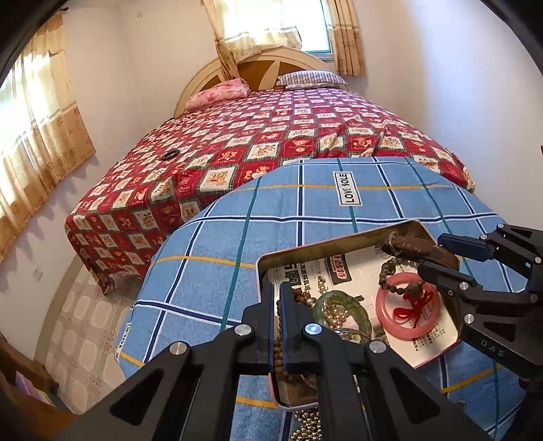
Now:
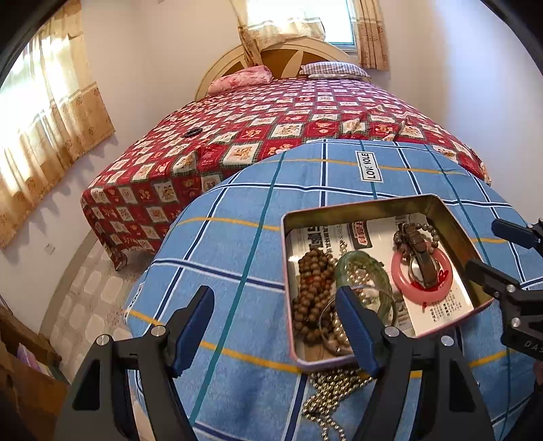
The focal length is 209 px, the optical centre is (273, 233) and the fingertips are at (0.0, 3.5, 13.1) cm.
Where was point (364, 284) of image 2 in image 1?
[344, 322]
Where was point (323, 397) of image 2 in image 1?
[307, 431]
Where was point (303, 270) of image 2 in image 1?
[281, 312]
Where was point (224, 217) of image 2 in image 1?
[202, 255]
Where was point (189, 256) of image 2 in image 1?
[170, 298]
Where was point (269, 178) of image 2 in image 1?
[244, 209]
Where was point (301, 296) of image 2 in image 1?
[281, 339]
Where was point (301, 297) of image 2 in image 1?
[280, 340]
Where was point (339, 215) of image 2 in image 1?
[317, 250]
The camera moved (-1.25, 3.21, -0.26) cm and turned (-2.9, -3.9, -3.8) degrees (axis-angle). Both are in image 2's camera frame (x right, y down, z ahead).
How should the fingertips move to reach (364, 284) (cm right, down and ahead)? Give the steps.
In image 1: (344, 322)
Lens distortion: too large to triangulate
Depth ≈ 16.9 cm
Right of the camera ≈ 8.1 cm
Down from the camera ≈ 4.5 cm
Offset = (right, down, depth) - fingertips = (8.1, 4.5, 16.9) - (0.0, 3.5, 13.1) = (8.1, 1.0, 3.8) cm
Between the fingers? no
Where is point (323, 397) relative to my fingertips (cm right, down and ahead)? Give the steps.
In image 1: (307, 431)
Lens distortion: too large to triangulate
Depth ≈ 12.0 cm
Right of the camera ≈ 3.8 cm
Down from the camera ≈ 12.5 cm
Offset = (right, down, depth) - fingertips = (3.8, 12.5, 12.0) - (0.0, 3.5, 13.1) = (3.8, 9.0, -1.1) cm
Between the fingers? no
